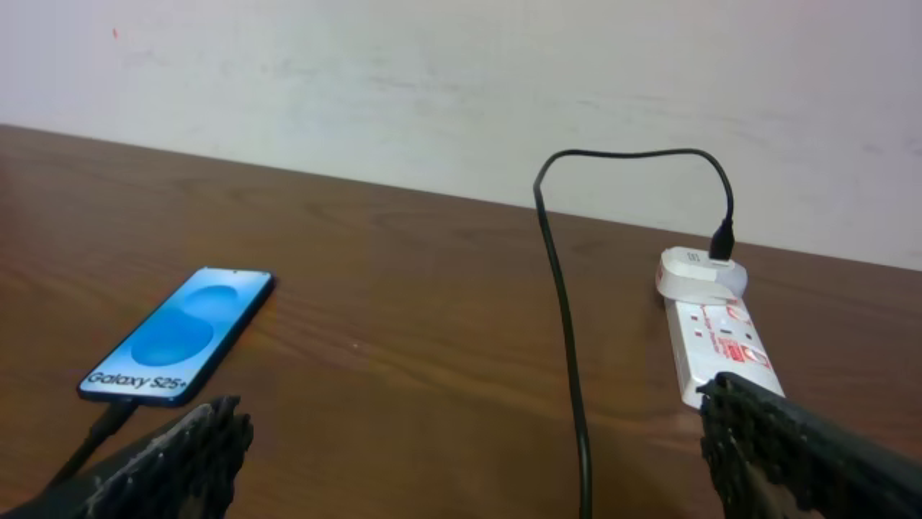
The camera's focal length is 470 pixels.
How distant is the white adapter at (718, 346) from the gripper fingertips? Give it in meters. No need to be exact. Number only.

0.33

Is the phone sitting left or right of the fingertips?

left

Along the gripper's pointing direction, would the phone lie beyond a 0.14 meters advance?

yes

